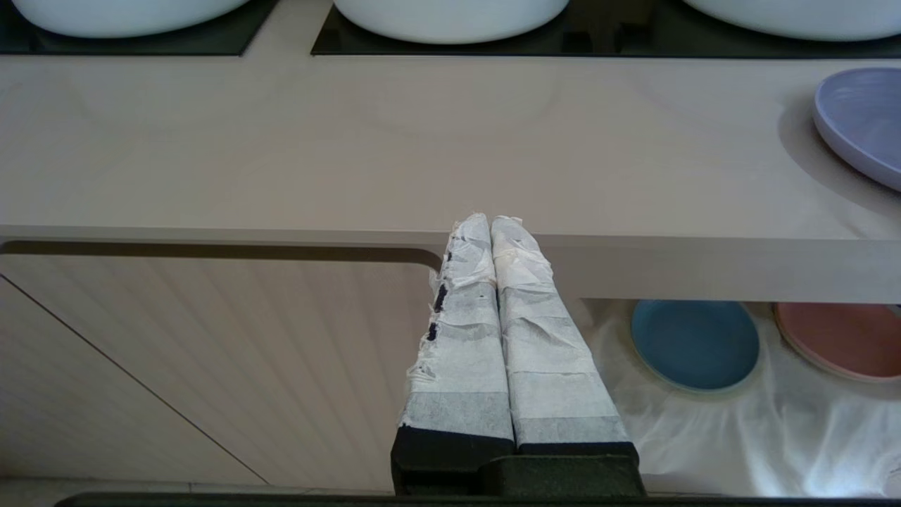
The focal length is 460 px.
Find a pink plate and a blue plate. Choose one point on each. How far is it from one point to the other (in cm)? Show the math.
Pink plate: pixel (838, 339), depth ≈ 70.9 cm
Blue plate: pixel (694, 345), depth ≈ 71.8 cm
Offset across the image ≈ 22.1 cm
Depth offset = 71.8 - 70.9 = 0.9 cm
Total distance = √(offset across the image² + depth offset²) = √(22.1² + 0.9²) = 22.1 cm
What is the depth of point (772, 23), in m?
0.501
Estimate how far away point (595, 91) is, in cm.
45.5
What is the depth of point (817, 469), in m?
0.676
